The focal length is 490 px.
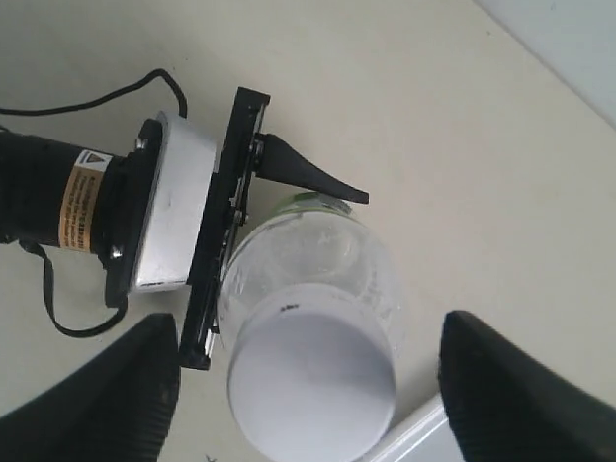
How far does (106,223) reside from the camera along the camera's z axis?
0.251 m

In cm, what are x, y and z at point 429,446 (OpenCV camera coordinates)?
(7.6, 13.5, 31.3)

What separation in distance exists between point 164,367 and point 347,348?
41 mm

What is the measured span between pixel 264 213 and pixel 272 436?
239mm

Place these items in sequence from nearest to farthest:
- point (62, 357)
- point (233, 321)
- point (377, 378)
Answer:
1. point (377, 378)
2. point (233, 321)
3. point (62, 357)

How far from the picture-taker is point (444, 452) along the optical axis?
313 millimetres

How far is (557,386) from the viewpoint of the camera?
0.278 feet

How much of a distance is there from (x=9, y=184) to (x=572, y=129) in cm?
37.3

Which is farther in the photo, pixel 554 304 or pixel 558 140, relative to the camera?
pixel 558 140

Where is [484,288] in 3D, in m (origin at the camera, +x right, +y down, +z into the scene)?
(0.121, 0.039, 0.338)

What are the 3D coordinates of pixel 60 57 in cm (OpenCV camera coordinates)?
(-18.6, -13.0, 36.4)

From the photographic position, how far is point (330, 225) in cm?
17.0

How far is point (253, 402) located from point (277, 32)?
327mm

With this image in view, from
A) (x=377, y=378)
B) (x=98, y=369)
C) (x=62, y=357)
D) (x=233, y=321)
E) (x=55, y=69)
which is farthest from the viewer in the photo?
(x=55, y=69)

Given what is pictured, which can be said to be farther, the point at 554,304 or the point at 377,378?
the point at 554,304

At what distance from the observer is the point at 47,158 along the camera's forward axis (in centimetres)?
25.1

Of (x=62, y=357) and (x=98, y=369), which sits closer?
(x=98, y=369)

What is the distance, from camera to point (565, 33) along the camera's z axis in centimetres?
34.3

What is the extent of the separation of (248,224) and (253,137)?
8.1 centimetres

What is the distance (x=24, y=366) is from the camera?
0.317m

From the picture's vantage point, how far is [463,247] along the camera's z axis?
345mm

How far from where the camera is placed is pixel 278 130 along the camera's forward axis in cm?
35.9

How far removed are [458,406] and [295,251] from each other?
71mm
